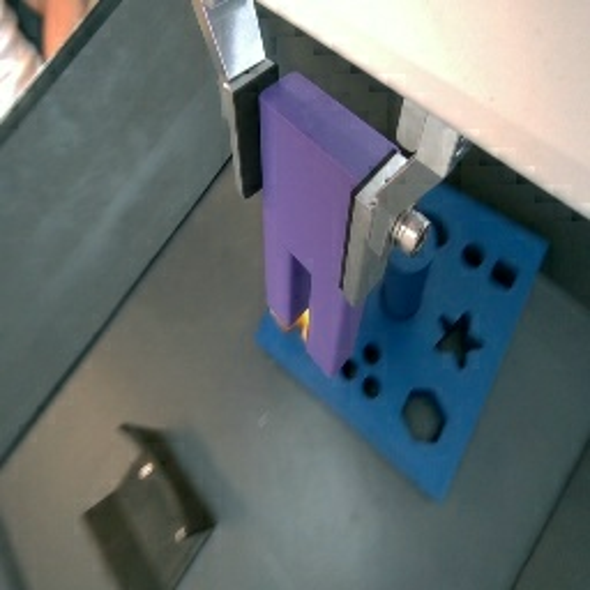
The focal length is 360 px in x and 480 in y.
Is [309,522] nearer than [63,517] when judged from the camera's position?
Yes

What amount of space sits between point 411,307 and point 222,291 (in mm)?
255

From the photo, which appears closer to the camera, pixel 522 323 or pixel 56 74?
pixel 522 323

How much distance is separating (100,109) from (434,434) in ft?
1.703

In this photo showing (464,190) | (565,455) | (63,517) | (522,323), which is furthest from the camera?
(63,517)

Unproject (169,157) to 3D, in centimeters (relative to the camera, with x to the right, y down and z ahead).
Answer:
(-17.2, -14.9, 51.8)

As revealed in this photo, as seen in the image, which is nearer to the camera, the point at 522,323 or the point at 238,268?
the point at 522,323

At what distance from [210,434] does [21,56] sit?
75.4 cm

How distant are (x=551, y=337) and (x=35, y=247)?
0.640m

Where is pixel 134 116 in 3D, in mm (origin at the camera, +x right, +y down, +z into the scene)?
(-214, -187, 497)

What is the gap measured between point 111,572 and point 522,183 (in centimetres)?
54.7

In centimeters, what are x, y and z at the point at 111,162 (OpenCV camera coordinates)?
(-24.4, -13.8, 49.4)

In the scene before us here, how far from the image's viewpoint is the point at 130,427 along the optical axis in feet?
1.333

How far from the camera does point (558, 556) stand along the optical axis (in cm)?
32.8

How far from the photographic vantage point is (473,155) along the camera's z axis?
40.2cm

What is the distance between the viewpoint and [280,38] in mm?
530

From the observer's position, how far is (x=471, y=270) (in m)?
0.380

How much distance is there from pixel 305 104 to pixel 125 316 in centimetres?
46.5

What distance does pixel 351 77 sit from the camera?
1.551ft

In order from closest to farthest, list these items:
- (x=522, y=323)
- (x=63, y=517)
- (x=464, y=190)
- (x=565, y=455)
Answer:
(x=565, y=455) → (x=522, y=323) → (x=464, y=190) → (x=63, y=517)

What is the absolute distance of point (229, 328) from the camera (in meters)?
0.480

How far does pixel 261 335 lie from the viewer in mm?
415

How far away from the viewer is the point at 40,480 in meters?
0.485
